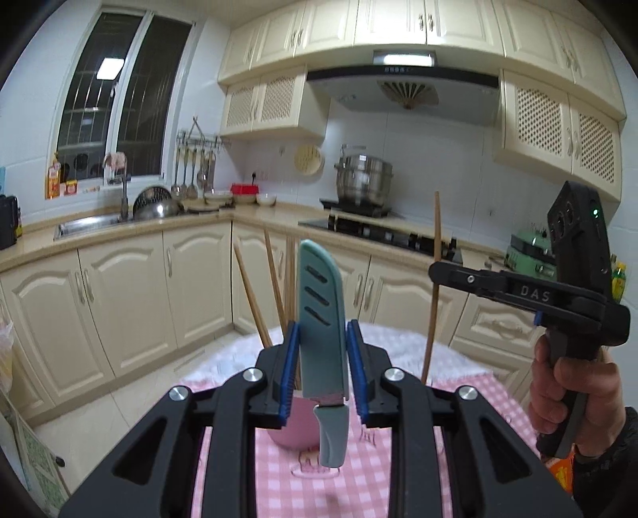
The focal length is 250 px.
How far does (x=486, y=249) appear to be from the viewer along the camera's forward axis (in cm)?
115.7

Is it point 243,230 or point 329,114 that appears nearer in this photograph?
point 243,230

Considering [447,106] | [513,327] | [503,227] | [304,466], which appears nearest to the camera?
[304,466]

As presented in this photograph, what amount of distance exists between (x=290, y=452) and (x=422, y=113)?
158.3 centimetres

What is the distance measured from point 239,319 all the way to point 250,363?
1.185 metres

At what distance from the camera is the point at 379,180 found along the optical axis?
3.613 feet

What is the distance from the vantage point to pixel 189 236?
107.8cm

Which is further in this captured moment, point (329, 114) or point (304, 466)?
point (329, 114)

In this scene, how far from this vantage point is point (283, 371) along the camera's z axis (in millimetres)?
86

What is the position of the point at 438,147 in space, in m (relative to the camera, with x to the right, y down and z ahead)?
(0.669, -0.681, 1.171)

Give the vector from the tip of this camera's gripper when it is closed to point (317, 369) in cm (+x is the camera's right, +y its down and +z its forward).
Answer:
(-0.2, 1.5, -1.8)

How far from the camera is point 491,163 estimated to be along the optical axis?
1.033m

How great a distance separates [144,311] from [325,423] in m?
1.181

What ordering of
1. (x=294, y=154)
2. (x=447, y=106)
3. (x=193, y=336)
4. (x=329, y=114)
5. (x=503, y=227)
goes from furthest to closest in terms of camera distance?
(x=294, y=154) → (x=329, y=114) → (x=193, y=336) → (x=503, y=227) → (x=447, y=106)

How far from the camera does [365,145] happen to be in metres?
1.387

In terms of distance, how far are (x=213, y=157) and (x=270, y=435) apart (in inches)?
73.48

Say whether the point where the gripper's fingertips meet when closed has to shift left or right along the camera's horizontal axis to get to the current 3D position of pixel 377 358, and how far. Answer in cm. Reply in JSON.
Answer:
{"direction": "right", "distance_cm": 2.3}

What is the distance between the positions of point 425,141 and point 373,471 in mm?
1487

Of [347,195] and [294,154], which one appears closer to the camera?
[347,195]

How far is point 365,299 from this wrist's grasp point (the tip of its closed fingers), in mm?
880

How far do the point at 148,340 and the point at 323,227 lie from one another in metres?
1.055

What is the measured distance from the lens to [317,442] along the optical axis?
245 mm

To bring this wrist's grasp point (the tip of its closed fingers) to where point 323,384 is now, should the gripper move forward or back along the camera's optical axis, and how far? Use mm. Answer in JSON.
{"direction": "back", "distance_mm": 19}

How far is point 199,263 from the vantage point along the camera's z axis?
1.175 metres

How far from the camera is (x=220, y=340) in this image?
142.1 centimetres

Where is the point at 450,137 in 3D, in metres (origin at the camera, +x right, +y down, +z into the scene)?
(0.733, -0.732, 1.116)

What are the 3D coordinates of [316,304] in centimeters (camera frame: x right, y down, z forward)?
(-0.2, 1.7, 11.3)
